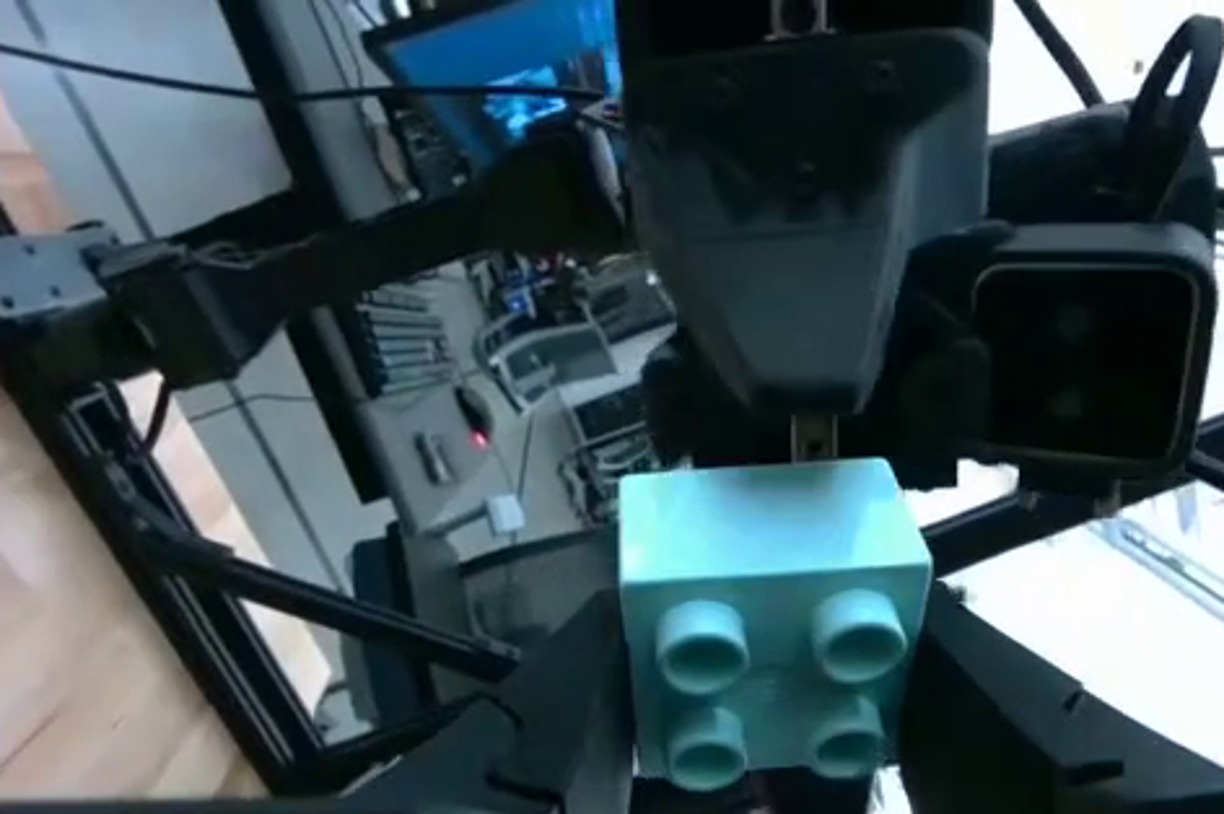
- range to the pale teal block: 82mm
